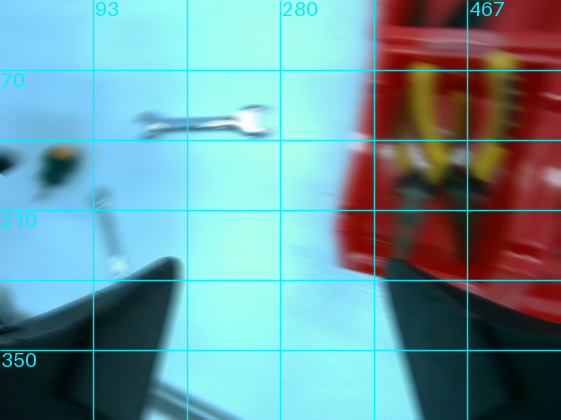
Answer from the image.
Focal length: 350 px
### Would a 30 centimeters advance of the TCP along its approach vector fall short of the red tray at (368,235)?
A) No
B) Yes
A)

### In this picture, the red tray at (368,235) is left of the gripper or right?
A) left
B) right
B)

